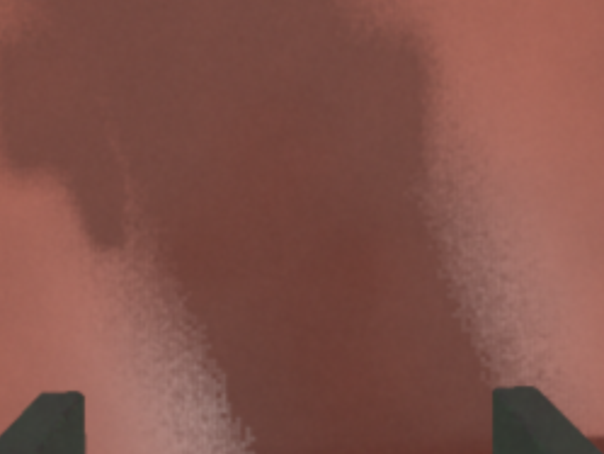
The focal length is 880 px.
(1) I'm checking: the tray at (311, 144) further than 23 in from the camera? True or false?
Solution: false
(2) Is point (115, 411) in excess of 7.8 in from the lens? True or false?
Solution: true
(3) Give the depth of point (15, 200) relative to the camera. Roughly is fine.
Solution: 10 in
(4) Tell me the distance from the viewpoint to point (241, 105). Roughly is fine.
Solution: 10 in
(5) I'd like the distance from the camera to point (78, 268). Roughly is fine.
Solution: 10 in
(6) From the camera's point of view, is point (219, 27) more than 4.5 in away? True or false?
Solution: true
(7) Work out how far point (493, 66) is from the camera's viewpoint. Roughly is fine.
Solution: 10 in
